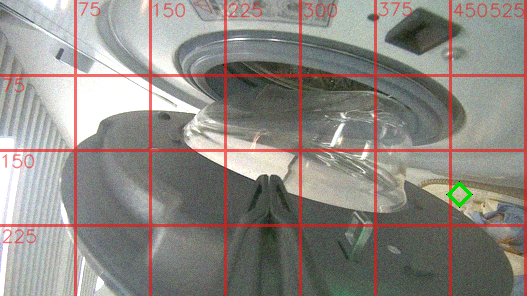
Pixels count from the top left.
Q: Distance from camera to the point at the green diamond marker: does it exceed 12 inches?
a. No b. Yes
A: b
